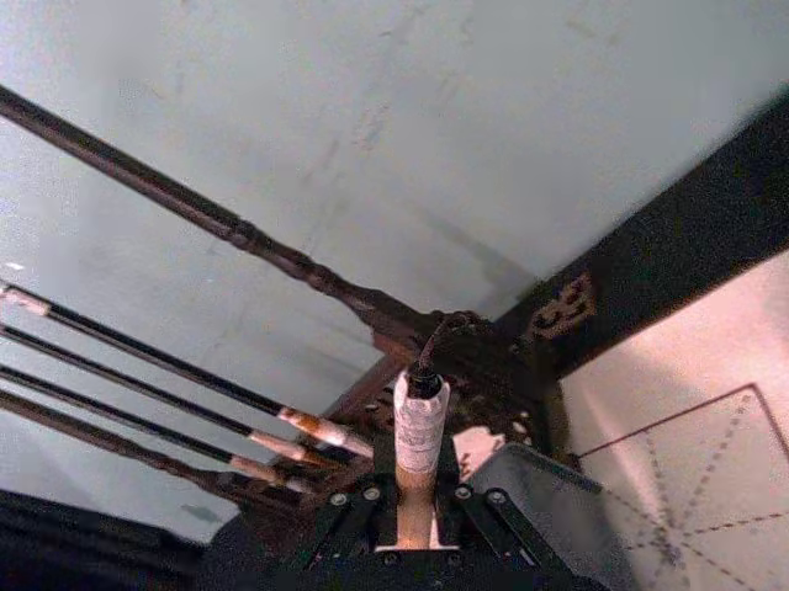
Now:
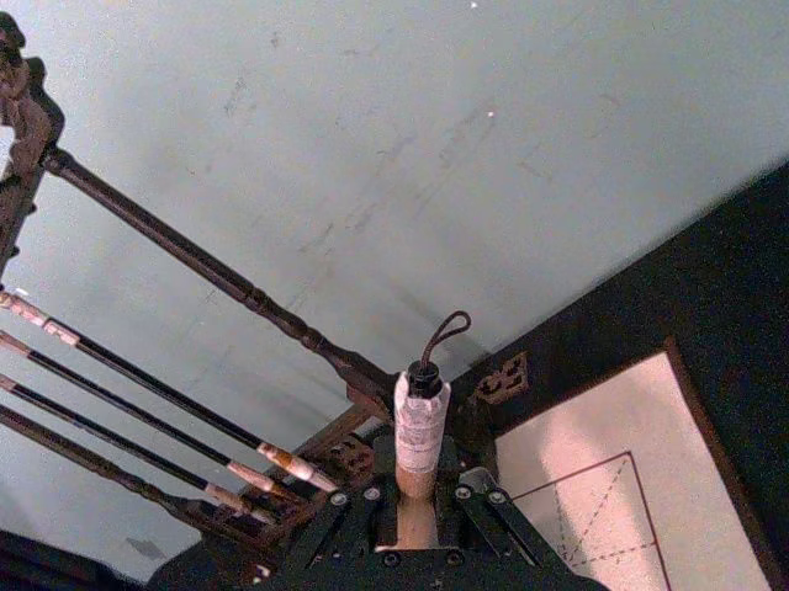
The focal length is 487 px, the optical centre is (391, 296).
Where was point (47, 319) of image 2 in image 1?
[7, 288]
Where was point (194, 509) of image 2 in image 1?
[225, 482]
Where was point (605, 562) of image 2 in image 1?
[734, 532]
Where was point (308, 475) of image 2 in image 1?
[342, 440]
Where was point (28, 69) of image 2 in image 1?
out of view
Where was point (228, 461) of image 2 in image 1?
[250, 430]
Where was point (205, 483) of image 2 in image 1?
[229, 456]
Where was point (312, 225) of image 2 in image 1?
[313, 146]
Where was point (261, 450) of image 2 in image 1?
[283, 416]
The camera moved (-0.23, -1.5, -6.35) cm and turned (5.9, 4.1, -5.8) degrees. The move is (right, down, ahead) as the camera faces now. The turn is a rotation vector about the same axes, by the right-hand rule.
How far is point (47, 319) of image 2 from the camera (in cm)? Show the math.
Same point in image 1: (7, 288)
Lens distortion: small
Corrected for the turn = (7, 288) rotated by (-5.9, -4.1, 5.8) degrees = (-52, 296)
Shift in x = -52 - 47 = -99 px
Pixels from centre = -52 - 391 = -443 px
Depth = (focal length × move right - pixels from centre × move ahead) / shift = (487 × (-0.23) - (-443) × (-6.35)) / (-99) = (-112.01 - 2813.05) / (-99) = -2925.06 / (-99) = 29.5 cm
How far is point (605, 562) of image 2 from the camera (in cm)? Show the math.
Same point in image 1: (734, 532)
Lens distortion: small
Corrected for the turn = (734, 532) rotated by (-5.9, -4.1, 5.8) degrees = (675, 618)
Shift in x = 675 - 605 = 70 px
Pixels from centre = 675 - 391 = 284 px
Depth = (focal length × move right - pixels from centre × move ahead) / shift = (487 × (-0.23) - 284 × (-6.35)) / 70 = (-112.01 - (-1803.4)) / 70 = 1691.39 / 70 = 24.2 cm
